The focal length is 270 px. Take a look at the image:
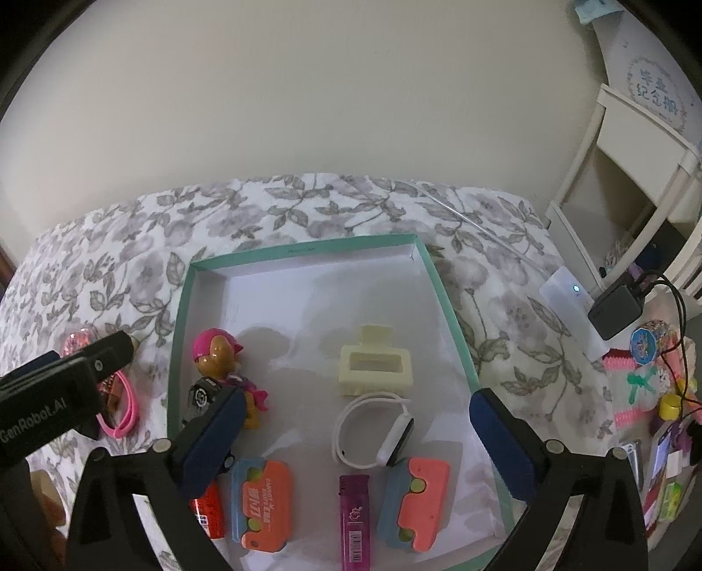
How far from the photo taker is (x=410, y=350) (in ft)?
0.720

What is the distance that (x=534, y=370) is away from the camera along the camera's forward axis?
8.43 inches

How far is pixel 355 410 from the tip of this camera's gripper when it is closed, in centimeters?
5.8

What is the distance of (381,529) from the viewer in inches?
5.19

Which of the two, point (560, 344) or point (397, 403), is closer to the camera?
point (397, 403)

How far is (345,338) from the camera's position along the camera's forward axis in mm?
223

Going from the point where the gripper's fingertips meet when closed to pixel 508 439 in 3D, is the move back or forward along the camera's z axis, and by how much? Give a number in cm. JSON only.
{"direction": "back", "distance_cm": 6.1}

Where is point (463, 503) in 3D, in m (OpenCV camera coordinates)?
(0.080, 0.146, 0.152)

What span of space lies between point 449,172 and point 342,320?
313 mm

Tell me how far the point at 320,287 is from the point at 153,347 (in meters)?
0.179

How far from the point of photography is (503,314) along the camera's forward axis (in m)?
0.246

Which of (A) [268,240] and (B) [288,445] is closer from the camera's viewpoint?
(B) [288,445]

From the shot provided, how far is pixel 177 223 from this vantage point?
0.302 meters

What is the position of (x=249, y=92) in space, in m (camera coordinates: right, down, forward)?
(-0.149, -0.304, 0.266)

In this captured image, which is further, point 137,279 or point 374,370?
point 137,279

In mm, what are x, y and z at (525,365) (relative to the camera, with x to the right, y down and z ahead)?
(162, 54, 217)

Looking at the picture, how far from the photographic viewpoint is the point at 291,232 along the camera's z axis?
0.292 metres

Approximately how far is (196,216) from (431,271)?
31.1 centimetres

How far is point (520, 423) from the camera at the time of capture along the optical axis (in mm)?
72

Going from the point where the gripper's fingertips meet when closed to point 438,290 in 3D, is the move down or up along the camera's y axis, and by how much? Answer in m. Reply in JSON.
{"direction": "up", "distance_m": 0.053}

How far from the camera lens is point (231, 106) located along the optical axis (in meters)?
0.279

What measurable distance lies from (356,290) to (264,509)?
0.196 metres

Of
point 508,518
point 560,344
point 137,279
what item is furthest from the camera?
point 137,279

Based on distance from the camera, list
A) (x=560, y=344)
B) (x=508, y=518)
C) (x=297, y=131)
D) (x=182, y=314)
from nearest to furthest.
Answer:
(x=508, y=518) → (x=182, y=314) → (x=560, y=344) → (x=297, y=131)

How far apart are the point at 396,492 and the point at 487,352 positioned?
14.5 cm

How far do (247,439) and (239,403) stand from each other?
0.349 feet

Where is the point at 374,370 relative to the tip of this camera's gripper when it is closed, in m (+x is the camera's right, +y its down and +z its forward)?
(0.011, 0.005, 0.054)
